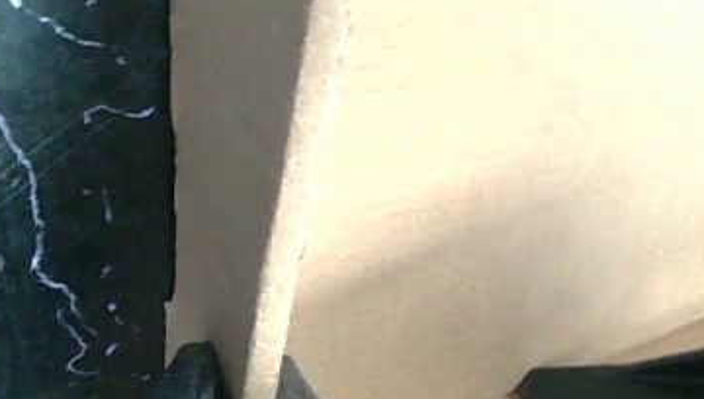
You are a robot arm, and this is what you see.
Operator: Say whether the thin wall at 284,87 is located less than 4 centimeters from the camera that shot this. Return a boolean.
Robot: False
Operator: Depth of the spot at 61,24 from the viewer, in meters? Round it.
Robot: 0.13 meters
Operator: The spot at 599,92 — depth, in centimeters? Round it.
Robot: 22 centimeters
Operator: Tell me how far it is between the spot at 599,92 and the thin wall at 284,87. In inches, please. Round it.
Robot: 6 inches
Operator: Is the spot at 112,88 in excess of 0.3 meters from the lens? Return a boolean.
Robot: False
